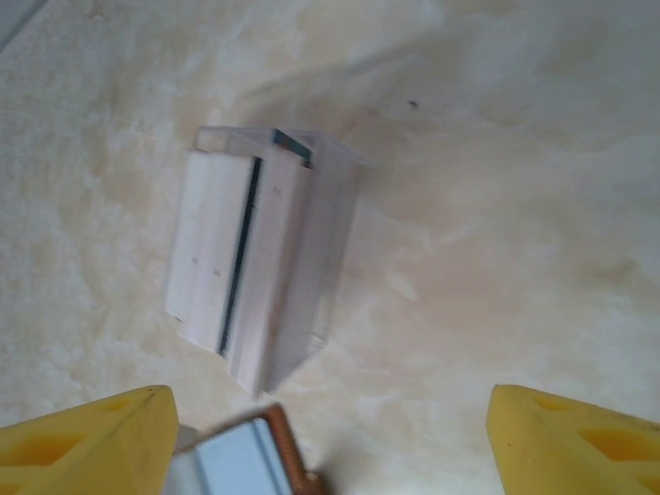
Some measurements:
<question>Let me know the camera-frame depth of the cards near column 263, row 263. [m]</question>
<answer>Estimated at 0.142 m.</answer>
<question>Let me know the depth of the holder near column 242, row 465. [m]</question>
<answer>Estimated at 0.239 m.</answer>
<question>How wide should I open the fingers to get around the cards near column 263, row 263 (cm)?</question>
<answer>Something like 8.6 cm.</answer>
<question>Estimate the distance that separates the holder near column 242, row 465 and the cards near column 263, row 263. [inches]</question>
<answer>Somewhere around 6.3 in.</answer>
